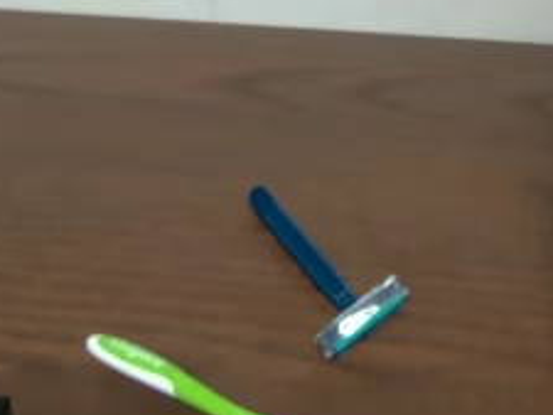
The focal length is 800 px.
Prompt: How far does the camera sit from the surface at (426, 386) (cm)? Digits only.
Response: 32.1

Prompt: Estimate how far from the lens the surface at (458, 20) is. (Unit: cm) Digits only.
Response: 59.8

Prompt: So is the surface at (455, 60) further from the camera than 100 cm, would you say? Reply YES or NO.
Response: NO

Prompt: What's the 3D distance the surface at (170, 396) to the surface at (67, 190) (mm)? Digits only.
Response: 151

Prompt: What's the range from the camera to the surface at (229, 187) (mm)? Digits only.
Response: 431

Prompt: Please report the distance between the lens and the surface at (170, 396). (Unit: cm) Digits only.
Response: 31.6

